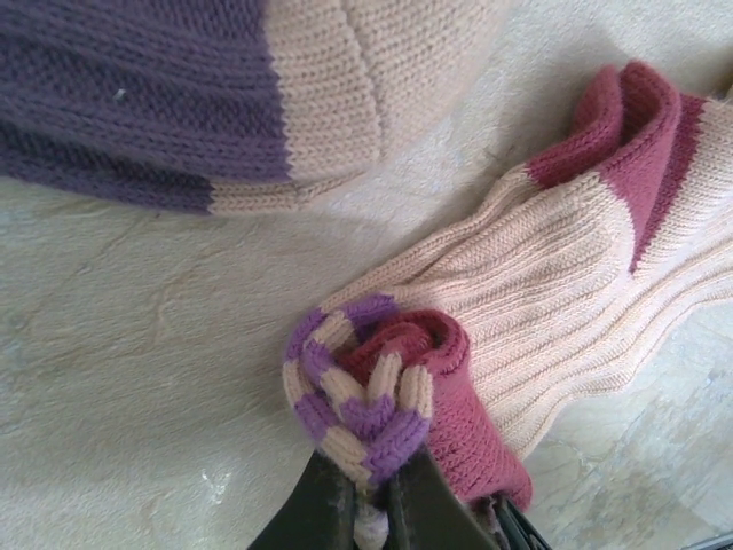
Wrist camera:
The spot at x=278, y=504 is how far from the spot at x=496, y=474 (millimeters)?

57

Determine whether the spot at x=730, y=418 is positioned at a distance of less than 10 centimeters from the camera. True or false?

False.

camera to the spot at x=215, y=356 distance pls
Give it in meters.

0.09

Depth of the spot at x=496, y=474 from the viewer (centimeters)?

11

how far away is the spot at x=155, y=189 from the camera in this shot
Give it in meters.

0.07

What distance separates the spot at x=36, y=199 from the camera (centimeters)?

7

